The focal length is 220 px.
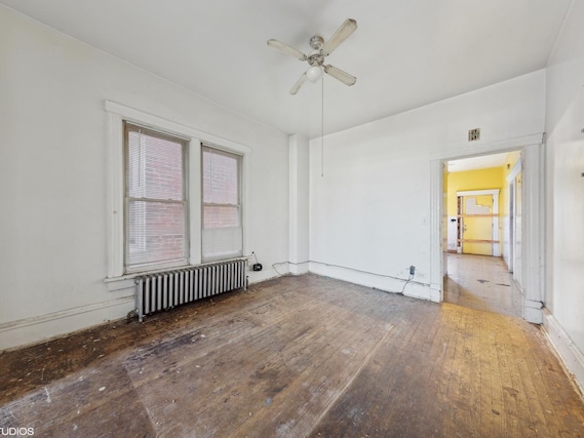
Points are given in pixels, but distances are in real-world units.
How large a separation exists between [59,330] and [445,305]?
15.1ft

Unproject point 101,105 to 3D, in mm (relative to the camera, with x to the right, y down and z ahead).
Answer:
(-2103, -1247, 2313)

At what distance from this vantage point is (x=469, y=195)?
7908mm

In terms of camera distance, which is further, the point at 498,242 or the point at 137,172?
the point at 498,242

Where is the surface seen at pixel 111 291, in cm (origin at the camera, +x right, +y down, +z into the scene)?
(-205, 82, 239)

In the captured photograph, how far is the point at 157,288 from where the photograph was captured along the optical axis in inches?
102

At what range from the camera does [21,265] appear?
1870mm

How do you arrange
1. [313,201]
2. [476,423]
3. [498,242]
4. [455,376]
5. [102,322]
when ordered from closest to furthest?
1. [476,423]
2. [455,376]
3. [102,322]
4. [313,201]
5. [498,242]

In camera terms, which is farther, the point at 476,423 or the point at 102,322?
the point at 102,322

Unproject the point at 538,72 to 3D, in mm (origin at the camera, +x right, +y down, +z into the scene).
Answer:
(2802, -1682, 2719)

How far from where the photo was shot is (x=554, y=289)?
2.39 metres

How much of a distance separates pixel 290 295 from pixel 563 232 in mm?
2979

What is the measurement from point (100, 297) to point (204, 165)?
6.95ft

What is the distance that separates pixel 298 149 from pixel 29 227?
408 cm

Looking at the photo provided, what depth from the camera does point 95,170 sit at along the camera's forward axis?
2.28m

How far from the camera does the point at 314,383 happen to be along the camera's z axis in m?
1.65

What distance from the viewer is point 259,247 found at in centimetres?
411

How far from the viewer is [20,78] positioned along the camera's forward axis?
1.87 meters

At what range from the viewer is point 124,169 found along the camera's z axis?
2.50 metres

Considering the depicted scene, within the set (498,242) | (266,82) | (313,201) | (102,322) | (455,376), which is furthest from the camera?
(498,242)

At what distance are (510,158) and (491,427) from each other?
6.44m

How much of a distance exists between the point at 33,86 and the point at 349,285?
4.69m

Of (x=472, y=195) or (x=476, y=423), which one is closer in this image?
(x=476, y=423)
